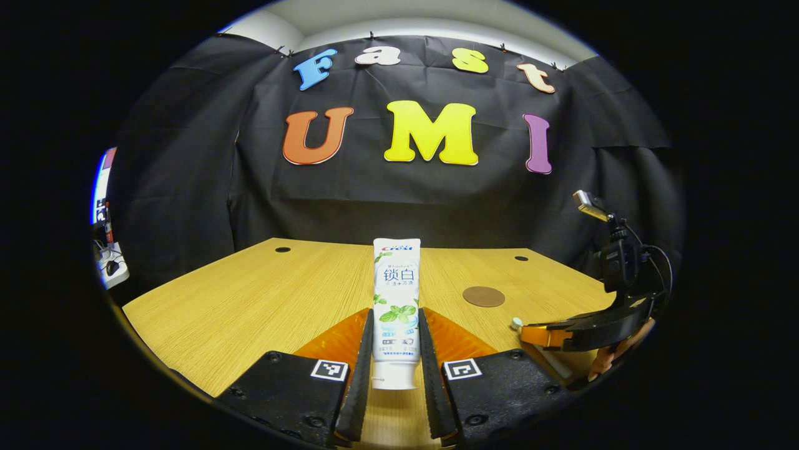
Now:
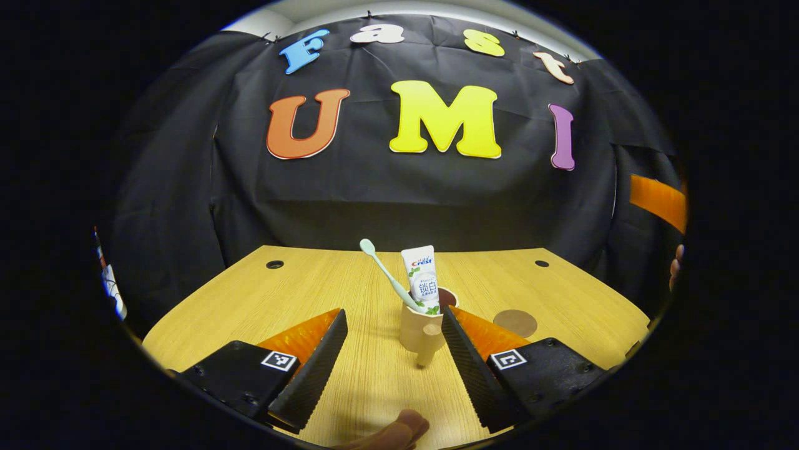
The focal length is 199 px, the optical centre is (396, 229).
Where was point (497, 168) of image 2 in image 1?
[475, 173]
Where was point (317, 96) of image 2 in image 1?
[326, 112]
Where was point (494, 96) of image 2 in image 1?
[473, 111]
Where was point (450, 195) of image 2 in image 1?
[434, 196]
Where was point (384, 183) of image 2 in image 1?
[378, 186]
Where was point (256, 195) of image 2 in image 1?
[271, 193]
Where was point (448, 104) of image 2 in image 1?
[433, 120]
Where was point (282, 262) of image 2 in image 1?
[289, 248]
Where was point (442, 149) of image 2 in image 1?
[427, 158]
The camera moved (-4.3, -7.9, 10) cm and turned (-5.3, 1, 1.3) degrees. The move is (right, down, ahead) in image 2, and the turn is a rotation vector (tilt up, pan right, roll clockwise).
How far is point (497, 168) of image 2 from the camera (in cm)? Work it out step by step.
Match in image 1: (475, 173)
Lens distortion: too large to triangulate
Depth: about 52.1 cm
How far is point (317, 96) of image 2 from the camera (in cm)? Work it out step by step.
Match in image 1: (326, 112)
Lens distortion: too large to triangulate
Depth: about 47.2 cm
